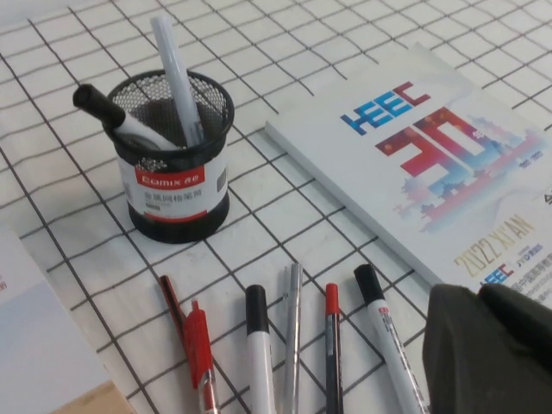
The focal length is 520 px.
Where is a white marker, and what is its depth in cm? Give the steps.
Position in the image: (261, 385)
Edges: (248, 350), (270, 348)
Span in the image = sqrt((270 - 248)^2 + (350 - 348)^2) = 22 px
Physical span ≈ 1.4 cm
Distance from the camera = focal length * physical span / span in the image = 520 * 1.4 / 22 = 33.1 cm
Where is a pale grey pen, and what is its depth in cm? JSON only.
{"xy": [296, 269], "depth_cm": 39.7}
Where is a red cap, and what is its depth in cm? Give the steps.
Position in the image: (196, 334)
Edges: (184, 346), (209, 342)
Span in the image = sqrt((209 - 184)^2 + (346 - 342)^2) = 25 px
Physical span ≈ 1.7 cm
Distance from the camera = focal length * physical span / span in the image = 520 * 1.7 / 25 = 35.4 cm
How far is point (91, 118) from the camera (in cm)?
50.9
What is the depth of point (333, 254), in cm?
41.6
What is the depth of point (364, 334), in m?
0.372
